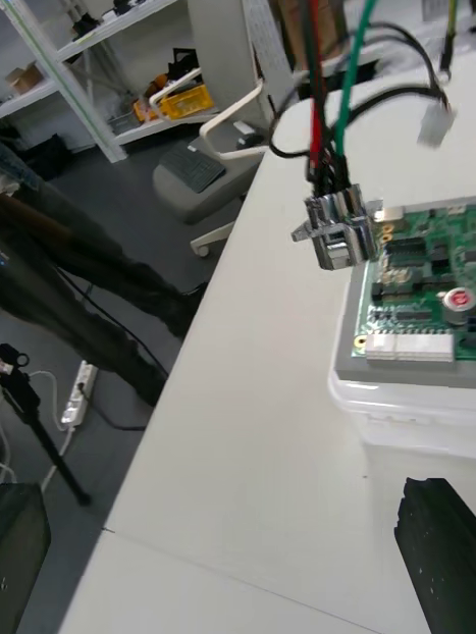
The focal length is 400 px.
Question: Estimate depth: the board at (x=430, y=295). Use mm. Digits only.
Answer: 271

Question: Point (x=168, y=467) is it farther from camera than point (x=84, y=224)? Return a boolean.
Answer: False

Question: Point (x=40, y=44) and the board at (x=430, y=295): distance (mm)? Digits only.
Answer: 3321

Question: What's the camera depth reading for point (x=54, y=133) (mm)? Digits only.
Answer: 3471

